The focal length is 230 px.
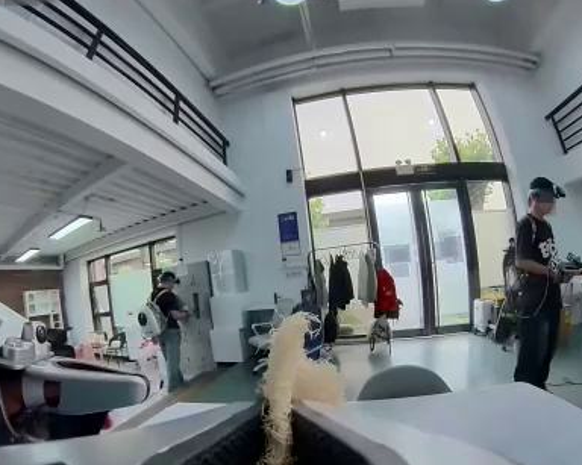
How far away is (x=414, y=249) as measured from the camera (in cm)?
346.9

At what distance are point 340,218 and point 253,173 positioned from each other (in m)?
1.634

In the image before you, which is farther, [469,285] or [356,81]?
[356,81]

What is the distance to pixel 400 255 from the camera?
349.7cm

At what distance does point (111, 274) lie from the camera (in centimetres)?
419.4

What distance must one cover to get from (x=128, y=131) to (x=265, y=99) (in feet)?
10.359

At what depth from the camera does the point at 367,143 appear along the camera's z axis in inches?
155.15

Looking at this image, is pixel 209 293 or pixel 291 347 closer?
pixel 291 347

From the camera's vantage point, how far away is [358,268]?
3.199 m

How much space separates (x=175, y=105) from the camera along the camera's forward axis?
2854 millimetres

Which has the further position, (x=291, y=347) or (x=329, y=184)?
(x=329, y=184)

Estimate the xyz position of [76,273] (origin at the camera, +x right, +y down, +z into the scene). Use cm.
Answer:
(-509.1, 68.9, 412.0)

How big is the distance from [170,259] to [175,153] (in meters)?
2.461

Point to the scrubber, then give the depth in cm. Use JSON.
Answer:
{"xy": [279, 461], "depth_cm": 6.8}

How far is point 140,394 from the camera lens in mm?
135

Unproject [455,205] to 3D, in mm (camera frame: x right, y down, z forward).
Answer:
(2703, -561, 3437)

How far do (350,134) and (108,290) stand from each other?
19.224 feet

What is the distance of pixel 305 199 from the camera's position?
12.136 ft
